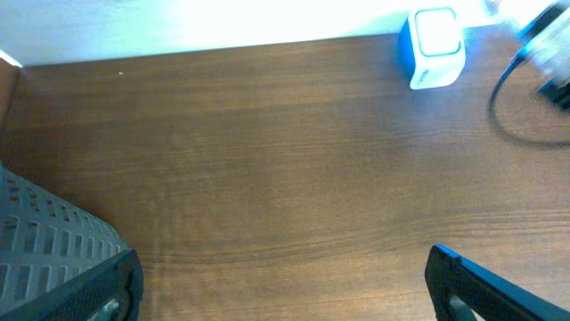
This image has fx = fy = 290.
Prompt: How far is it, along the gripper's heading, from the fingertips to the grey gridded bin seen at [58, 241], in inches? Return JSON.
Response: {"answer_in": 6.0}

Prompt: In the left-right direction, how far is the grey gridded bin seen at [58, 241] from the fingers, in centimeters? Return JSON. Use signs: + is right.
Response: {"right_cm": -22.9}

